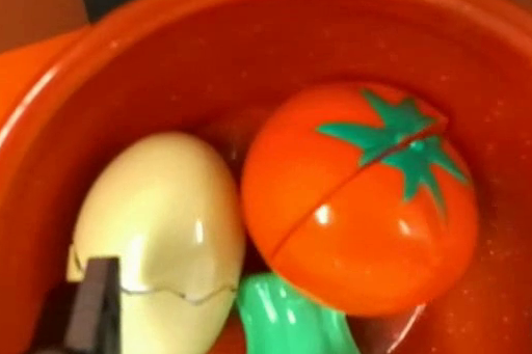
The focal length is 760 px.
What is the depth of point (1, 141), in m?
0.17
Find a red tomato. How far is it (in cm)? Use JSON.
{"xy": [360, 207], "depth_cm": 16.6}
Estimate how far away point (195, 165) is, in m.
0.19
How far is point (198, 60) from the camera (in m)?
0.19
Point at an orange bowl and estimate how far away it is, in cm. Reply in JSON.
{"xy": [262, 28], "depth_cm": 18.2}
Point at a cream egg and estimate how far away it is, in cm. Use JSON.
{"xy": [161, 210], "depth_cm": 18.4}
